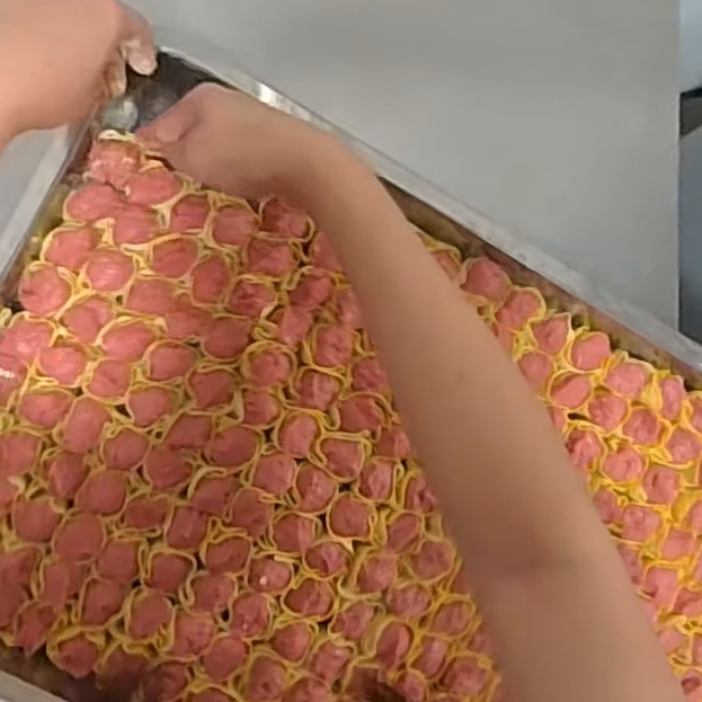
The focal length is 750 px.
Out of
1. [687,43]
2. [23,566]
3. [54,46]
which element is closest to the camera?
[54,46]

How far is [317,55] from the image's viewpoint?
1.938 feet

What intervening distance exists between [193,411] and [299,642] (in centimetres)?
16.0

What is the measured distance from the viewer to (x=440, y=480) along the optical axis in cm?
34.5

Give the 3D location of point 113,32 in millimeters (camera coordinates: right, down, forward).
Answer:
(-110, -146, 362)

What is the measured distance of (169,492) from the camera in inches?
18.17

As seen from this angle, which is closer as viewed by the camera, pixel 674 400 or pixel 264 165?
pixel 264 165

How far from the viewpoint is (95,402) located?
0.46 meters

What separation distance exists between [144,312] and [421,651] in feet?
0.91

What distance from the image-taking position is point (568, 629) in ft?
0.94

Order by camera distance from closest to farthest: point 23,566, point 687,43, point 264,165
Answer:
point 264,165, point 23,566, point 687,43

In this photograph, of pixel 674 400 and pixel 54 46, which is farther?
pixel 674 400

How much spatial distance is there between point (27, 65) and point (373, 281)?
0.17m

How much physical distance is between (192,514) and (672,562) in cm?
31.8

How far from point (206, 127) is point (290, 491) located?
0.711ft

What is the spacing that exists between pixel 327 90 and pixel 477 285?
217mm

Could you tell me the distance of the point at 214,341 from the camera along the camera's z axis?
0.47 m

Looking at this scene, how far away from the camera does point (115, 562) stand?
1.459ft

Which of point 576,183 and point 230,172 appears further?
point 576,183

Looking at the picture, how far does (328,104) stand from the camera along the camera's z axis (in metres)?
0.60

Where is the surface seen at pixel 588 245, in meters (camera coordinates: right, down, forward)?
(0.172, -0.075, 0.557)

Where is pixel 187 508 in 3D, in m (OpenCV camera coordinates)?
(-0.101, 0.098, 0.457)

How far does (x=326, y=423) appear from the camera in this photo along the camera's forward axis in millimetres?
480
